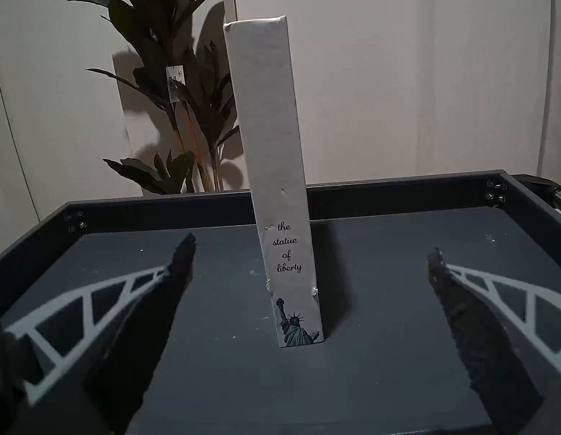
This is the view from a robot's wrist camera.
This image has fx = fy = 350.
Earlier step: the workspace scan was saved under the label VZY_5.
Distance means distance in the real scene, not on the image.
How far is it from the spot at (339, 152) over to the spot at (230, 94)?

0.6 metres

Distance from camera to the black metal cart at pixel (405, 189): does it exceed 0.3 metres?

yes

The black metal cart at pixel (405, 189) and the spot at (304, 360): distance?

0.3 metres

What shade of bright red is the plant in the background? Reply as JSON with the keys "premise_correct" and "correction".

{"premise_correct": false, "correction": "The plant's leaves are dark green, not bright red."}

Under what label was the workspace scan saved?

The workspace scan was saved under the label VZY_5.

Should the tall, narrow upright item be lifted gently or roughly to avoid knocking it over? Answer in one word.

Gently

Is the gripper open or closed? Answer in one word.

Open

